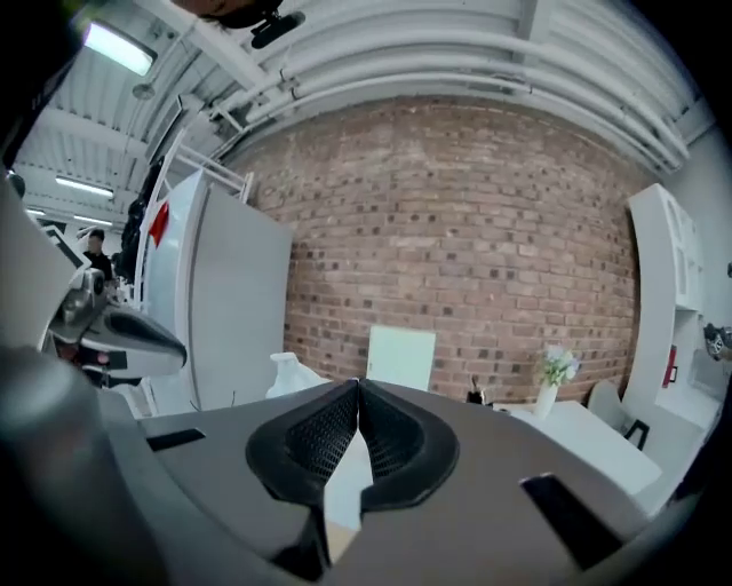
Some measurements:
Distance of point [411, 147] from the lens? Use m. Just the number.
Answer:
0.747
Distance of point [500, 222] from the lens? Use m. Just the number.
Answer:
0.634
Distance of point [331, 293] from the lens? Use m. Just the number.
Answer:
0.852
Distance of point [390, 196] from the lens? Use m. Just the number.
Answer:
0.777
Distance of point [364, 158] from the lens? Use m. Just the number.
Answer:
0.819
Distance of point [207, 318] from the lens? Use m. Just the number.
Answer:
0.440
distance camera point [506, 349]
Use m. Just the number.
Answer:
0.616
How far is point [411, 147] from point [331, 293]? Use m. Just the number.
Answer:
0.889
